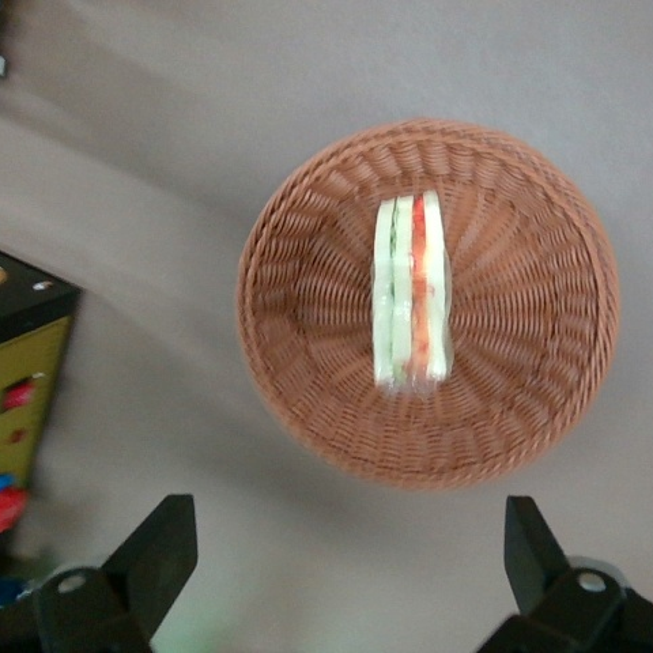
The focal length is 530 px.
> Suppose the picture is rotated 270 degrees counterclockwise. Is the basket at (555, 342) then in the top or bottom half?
Bottom.
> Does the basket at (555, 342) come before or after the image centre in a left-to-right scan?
After.
